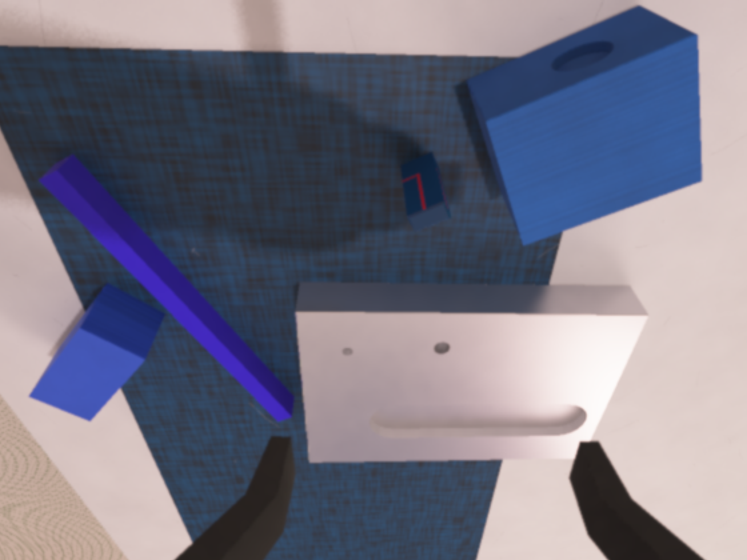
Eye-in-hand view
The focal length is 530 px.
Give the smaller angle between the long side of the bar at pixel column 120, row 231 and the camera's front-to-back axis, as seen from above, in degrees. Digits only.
25
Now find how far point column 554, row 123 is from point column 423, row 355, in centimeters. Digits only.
15
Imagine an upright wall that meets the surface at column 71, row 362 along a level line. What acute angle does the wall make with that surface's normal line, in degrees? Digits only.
0
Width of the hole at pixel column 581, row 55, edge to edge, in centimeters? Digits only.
2
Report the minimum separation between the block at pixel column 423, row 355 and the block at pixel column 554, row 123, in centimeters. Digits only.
6
